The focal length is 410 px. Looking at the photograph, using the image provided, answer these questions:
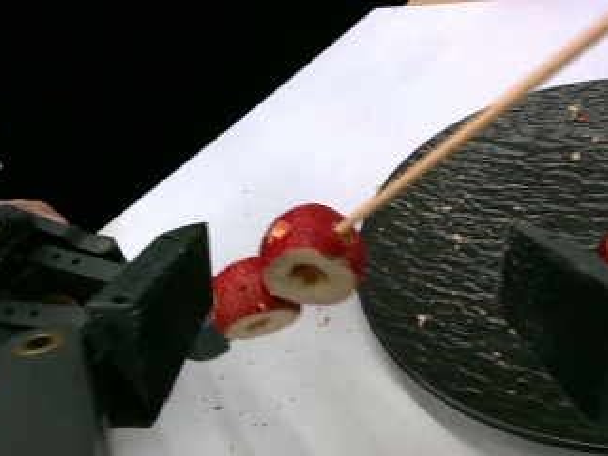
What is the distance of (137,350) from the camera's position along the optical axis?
6.9 centimetres

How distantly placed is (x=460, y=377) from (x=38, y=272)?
7.15 inches

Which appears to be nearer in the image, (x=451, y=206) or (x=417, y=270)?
(x=417, y=270)

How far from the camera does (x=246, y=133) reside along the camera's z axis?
48.9 cm

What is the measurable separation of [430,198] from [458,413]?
123 millimetres

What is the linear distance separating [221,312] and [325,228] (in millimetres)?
46

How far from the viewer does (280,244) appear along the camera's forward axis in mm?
111

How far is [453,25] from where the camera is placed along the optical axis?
419 millimetres

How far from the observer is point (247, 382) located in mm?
241

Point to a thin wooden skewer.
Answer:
(491,109)

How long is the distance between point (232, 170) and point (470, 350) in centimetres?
32.4

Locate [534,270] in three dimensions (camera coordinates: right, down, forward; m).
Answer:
(0.048, 0.009, 0.083)

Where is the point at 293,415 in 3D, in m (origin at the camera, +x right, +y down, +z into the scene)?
(-0.005, 0.096, 0.212)

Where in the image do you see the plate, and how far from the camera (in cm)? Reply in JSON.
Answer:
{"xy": [584, 143], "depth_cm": 22.0}

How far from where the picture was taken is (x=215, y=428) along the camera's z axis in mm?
231

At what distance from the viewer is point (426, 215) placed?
241mm

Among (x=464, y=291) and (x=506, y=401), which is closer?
(x=506, y=401)

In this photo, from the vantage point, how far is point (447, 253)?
0.22m

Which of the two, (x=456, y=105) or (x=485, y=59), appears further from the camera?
(x=485, y=59)
